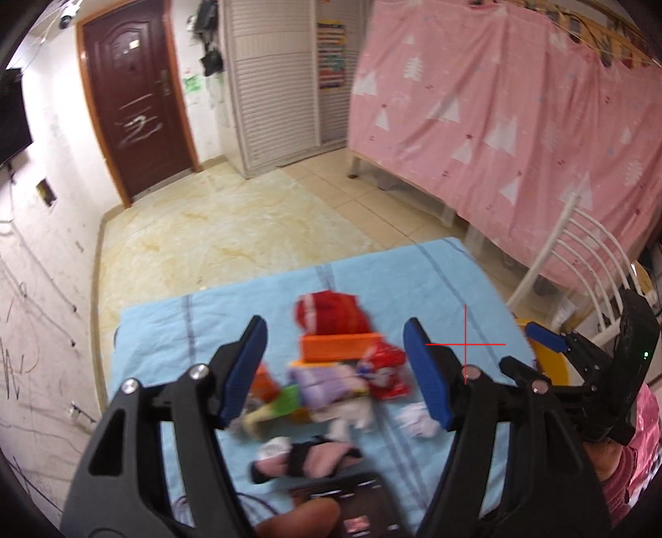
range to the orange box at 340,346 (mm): 262
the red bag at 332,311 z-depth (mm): 293
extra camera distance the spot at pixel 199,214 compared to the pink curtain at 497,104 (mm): 794
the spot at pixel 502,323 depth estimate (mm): 301
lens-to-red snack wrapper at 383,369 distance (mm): 232
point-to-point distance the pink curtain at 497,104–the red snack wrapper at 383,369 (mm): 1398
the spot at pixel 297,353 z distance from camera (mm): 282
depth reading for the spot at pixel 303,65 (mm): 1633
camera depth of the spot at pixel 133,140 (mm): 1587
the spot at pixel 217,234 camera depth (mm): 1571
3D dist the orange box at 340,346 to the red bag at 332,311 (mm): 46
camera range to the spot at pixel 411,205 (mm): 1753
